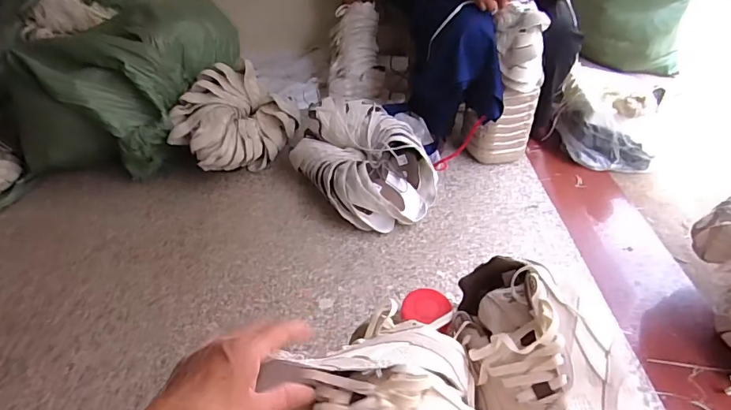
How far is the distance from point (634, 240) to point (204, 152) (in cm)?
118.1

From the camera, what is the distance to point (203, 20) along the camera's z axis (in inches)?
53.50

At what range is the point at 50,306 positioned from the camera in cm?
101.1

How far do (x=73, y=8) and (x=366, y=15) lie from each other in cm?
100.0

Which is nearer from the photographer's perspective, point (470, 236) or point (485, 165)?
point (470, 236)

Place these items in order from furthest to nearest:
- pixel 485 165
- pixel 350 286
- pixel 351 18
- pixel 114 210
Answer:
pixel 351 18
pixel 485 165
pixel 114 210
pixel 350 286

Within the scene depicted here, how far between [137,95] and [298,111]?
52.5cm

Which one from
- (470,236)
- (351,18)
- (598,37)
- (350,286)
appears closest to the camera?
(350,286)

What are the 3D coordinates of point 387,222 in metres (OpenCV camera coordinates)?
(0.059, 0.047, 1.193)

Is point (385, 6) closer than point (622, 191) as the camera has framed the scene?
No

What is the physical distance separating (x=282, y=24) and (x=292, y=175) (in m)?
1.01

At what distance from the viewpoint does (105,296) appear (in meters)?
1.04

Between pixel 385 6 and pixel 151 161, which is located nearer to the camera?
pixel 151 161

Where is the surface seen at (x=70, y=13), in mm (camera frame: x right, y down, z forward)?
(-990, -646, 1516)

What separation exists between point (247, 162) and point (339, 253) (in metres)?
0.45

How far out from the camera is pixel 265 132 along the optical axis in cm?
138.8

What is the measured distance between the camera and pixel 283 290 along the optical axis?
3.475 feet

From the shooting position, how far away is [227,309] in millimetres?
1008

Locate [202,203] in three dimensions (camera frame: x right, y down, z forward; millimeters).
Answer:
(-474, -3, 1312)

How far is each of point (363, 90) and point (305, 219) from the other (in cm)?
65.2

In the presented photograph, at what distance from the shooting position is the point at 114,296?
3.423 ft

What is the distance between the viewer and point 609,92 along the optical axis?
1.37 m

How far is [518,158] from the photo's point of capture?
1.43 metres
